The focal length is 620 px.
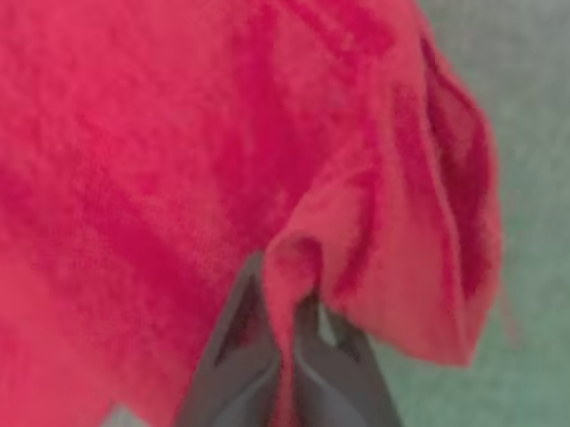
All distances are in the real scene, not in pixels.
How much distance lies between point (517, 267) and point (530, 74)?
4.0 centimetres

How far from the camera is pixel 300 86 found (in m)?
0.123

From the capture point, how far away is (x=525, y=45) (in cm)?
12.7

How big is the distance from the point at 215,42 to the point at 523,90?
65mm

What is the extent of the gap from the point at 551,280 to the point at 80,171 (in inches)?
4.00

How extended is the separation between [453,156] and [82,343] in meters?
0.081

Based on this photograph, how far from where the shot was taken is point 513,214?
0.130 metres

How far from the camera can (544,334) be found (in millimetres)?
131

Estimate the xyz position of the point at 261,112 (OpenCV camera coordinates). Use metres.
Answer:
(-0.005, -0.021, 0.125)

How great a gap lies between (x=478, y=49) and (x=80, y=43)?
0.085m

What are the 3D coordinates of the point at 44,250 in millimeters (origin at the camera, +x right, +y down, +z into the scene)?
(-51, 8, 131)

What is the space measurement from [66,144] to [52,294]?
32 millimetres

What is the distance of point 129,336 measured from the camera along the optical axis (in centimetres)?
12.9

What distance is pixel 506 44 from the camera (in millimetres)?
127

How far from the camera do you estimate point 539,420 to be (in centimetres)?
13.3

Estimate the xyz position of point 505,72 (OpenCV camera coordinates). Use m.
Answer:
(0.045, -0.029, 0.127)

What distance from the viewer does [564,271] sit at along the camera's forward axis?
13.0cm

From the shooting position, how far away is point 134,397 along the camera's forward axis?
130 millimetres
